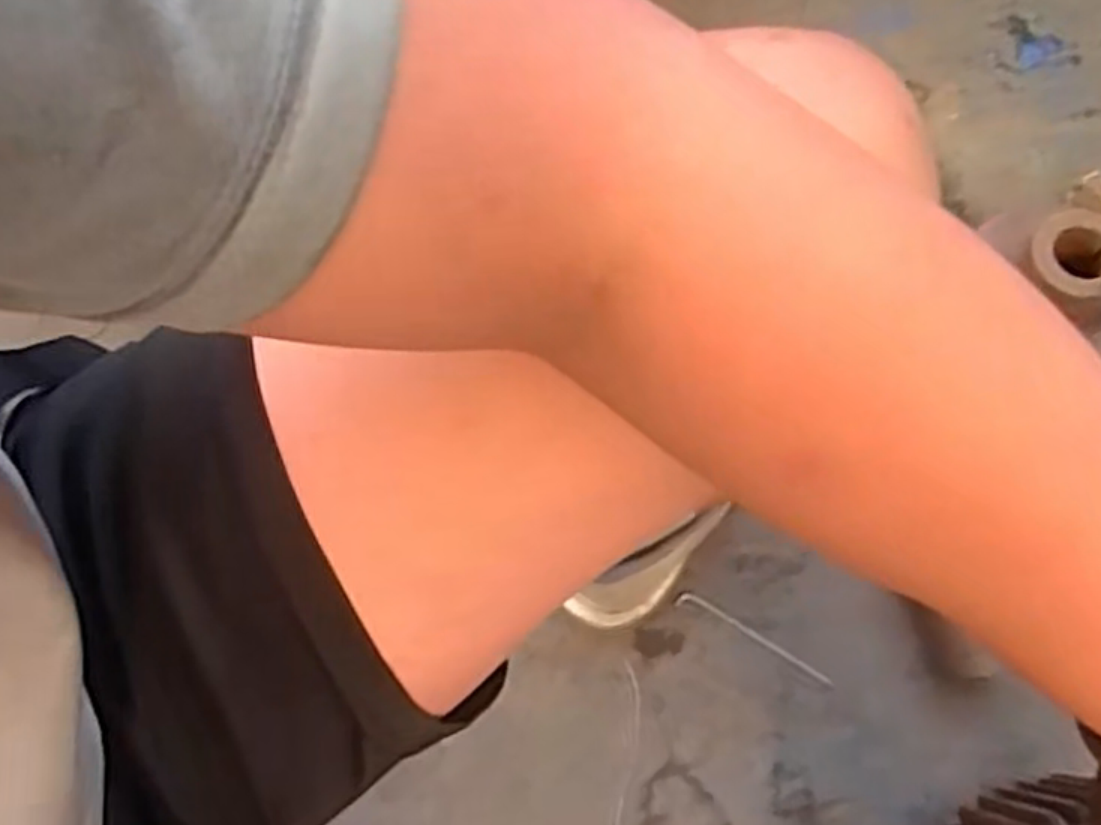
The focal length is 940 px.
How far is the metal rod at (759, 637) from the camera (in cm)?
77.3
